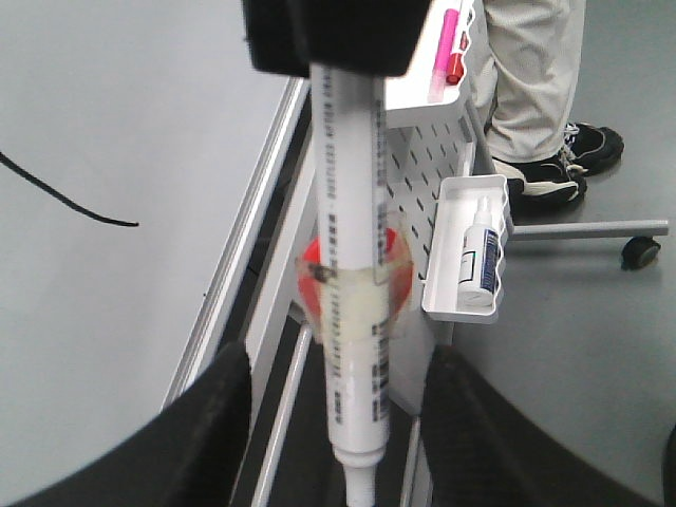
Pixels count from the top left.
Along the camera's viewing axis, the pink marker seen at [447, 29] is twenty-two inches out.
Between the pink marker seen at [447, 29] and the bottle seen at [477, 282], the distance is eleven inches.
